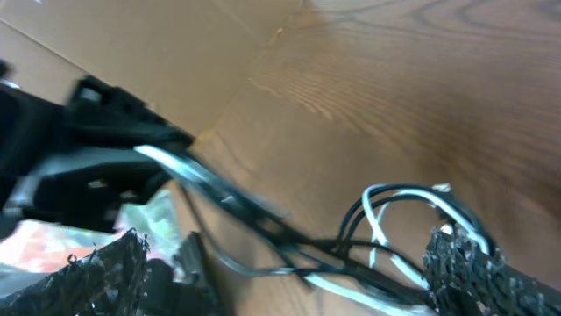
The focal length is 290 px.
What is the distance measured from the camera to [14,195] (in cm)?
16.3

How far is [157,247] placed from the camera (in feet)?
3.506

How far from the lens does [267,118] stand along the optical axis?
72.1 centimetres

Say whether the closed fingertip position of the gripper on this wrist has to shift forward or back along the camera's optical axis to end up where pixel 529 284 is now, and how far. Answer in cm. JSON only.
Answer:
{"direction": "back", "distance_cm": 3.4}

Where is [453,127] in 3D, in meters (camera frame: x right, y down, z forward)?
(0.228, -0.037, 0.367)

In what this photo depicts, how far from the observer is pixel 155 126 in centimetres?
16.2

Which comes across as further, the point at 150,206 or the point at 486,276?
the point at 150,206

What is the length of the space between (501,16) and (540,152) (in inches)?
8.83

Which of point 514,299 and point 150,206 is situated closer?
point 514,299

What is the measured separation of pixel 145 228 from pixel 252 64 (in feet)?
2.291

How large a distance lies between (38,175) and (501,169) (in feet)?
1.335

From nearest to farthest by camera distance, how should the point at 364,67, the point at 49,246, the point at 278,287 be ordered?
1. the point at 278,287
2. the point at 364,67
3. the point at 49,246

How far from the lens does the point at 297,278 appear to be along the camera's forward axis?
0.425 m

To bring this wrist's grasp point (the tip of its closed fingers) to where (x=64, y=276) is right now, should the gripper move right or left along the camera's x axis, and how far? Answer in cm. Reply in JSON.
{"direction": "left", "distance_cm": 5.0}

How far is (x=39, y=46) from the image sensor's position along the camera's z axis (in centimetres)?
71.7

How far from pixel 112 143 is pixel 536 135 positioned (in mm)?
395

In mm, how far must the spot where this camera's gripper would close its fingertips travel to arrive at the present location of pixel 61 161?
146

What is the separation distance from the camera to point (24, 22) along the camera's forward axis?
69.1cm

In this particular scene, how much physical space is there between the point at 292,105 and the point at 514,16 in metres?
0.413

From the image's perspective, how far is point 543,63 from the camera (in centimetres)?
32.8

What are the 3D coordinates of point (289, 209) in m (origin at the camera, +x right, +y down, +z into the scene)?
(0.021, 0.095, 0.509)

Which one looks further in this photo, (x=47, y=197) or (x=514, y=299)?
(x=47, y=197)

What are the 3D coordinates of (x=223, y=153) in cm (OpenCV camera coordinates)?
(-15.2, -0.9, 80.5)

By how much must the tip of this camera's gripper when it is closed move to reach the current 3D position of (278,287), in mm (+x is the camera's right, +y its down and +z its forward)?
(1, 169, 347)

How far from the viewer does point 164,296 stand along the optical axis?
0.443m

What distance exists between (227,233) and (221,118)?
45.6 cm

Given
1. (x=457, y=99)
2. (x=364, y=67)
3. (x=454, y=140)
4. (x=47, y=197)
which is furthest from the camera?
(x=364, y=67)
